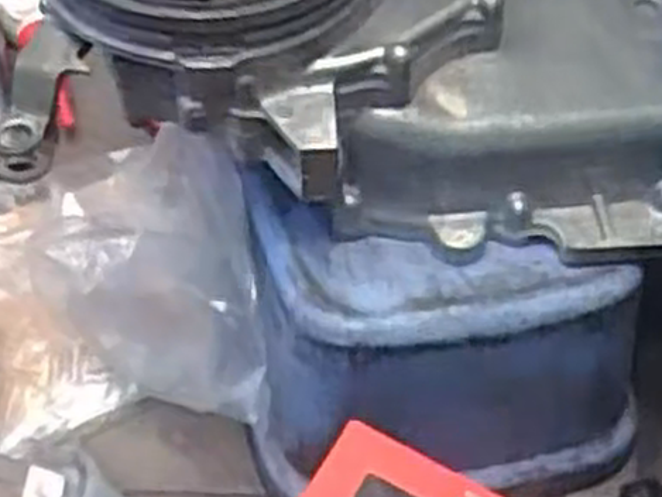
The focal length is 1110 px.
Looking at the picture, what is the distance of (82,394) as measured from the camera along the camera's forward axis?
23.24 inches

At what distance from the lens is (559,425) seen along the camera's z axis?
53.5 cm

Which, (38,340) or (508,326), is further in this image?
(38,340)

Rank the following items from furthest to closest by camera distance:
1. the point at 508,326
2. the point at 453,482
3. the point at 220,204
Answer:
the point at 220,204 → the point at 508,326 → the point at 453,482

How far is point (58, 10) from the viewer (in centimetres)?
44.1

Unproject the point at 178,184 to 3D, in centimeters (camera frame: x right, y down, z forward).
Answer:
(-7.8, -3.4, 57.5)

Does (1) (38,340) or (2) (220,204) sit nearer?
(2) (220,204)

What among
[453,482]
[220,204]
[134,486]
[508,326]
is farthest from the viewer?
[134,486]

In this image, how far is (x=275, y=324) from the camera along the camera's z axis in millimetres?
482

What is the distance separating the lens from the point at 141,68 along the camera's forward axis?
0.43m

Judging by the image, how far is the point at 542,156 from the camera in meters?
0.47

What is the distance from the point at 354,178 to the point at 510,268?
0.257 ft

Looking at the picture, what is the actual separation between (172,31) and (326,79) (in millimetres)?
65

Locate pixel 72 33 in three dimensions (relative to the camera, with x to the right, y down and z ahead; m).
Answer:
(-0.102, -0.086, 0.438)

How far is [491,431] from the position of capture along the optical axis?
510 mm

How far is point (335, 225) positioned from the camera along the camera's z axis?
485mm

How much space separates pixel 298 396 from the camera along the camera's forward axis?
503 millimetres

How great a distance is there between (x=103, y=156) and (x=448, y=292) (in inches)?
11.78

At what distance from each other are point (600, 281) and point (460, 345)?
0.218ft

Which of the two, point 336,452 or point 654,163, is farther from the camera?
point 654,163

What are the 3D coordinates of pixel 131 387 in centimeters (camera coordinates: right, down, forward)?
(-10.5, 7.3, 59.4)

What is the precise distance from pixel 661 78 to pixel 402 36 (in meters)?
0.12

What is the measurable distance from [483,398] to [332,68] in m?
0.16
